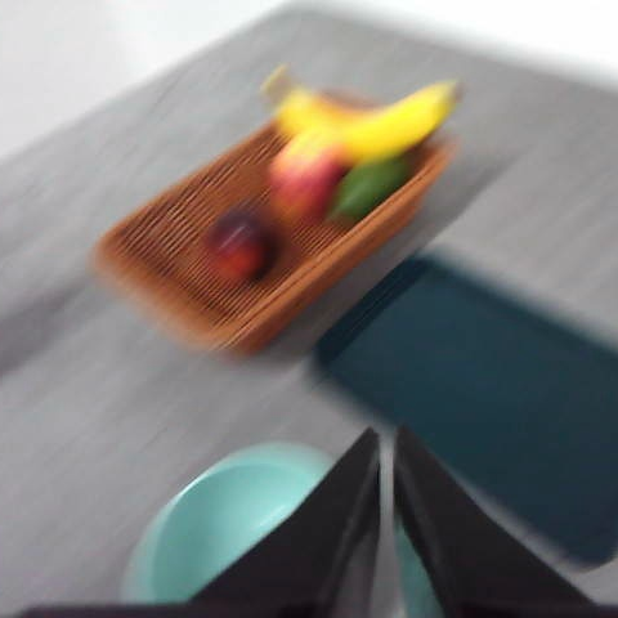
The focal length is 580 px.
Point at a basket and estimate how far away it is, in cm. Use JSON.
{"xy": [151, 256], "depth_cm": 54.2}
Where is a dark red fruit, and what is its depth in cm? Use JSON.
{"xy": [240, 241], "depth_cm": 49.2}
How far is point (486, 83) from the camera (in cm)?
73.5
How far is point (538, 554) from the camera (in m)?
0.359
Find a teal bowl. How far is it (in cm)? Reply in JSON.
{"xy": [249, 492], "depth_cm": 37.7}
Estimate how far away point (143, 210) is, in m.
0.529
